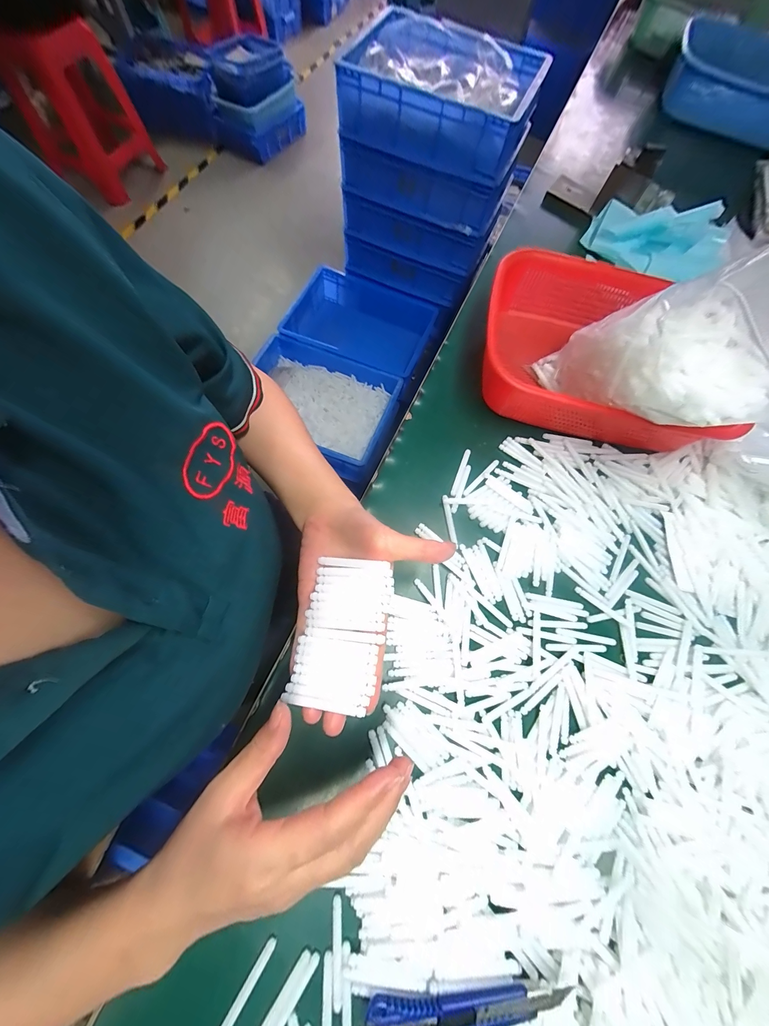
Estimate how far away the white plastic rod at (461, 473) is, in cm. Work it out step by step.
Endpoints: (470, 449), (454, 498)
Actual size ≈ 5.7 cm
Size in the image = √((470 - 454)² + (498 - 449)²) = 52 px
Focal length ≈ 340 px
Depth = focal length × actual size / size in the image = 340 × 5.7 / 52 = 37.3 cm
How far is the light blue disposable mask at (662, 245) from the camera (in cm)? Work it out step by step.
Endpoints: (580, 239), (726, 242)
Actual size ≈ 21.2 cm
Size in the image = √((726 - 580)² + (242 - 239)²) = 146 px
Depth = focal length × actual size / size in the image = 340 × 21.2 / 146 = 49.4 cm
